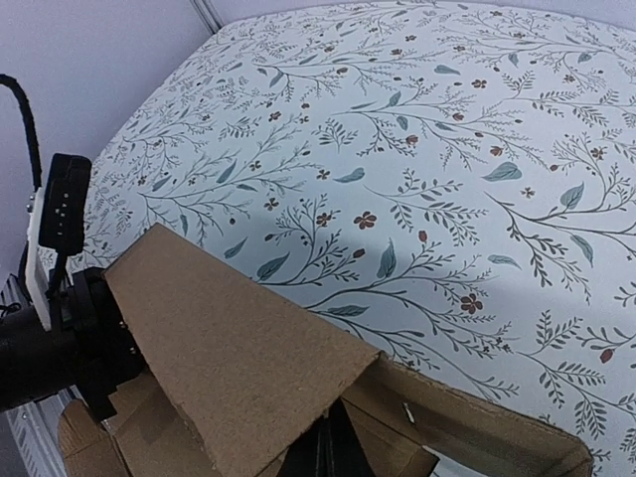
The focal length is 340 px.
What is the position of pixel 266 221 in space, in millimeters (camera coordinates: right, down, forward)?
(-47, -14, 301)

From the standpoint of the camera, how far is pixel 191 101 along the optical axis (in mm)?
498

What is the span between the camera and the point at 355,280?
24.2 cm

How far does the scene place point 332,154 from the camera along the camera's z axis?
316 millimetres

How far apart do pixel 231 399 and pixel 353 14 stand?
1.907ft

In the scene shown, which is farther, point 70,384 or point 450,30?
point 450,30

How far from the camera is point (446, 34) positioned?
37.0cm

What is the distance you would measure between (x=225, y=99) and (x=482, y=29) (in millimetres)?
375

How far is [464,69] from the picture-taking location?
32.3 cm

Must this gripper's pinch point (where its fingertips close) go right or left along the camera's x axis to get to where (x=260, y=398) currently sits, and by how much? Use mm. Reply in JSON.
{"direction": "left", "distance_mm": 17}

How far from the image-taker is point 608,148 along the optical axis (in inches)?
8.49

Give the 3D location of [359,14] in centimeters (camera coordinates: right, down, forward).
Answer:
(6.6, -36.8, 47.7)

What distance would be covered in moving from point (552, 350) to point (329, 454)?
17.8 cm

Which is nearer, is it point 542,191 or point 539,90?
point 542,191

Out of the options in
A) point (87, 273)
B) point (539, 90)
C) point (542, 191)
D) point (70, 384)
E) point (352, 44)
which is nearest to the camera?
point (70, 384)

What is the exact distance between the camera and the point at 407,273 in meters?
0.23

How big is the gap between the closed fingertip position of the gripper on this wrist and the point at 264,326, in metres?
0.03

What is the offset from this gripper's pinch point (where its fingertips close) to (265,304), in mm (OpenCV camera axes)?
(-19, -30, 18)

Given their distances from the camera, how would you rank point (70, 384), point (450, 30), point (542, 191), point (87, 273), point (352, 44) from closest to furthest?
point (70, 384)
point (87, 273)
point (542, 191)
point (450, 30)
point (352, 44)

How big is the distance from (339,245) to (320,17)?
1.544 feet

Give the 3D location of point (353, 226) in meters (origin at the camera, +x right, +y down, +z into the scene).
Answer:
(0.027, -0.008, 0.267)

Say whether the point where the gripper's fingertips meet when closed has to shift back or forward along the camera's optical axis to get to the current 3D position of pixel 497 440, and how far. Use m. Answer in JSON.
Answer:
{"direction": "back", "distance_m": 0.017}

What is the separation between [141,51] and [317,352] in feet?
2.52

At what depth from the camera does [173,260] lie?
157 mm

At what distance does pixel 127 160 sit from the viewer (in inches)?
18.83

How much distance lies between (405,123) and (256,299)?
254 mm

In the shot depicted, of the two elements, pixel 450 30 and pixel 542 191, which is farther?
pixel 450 30
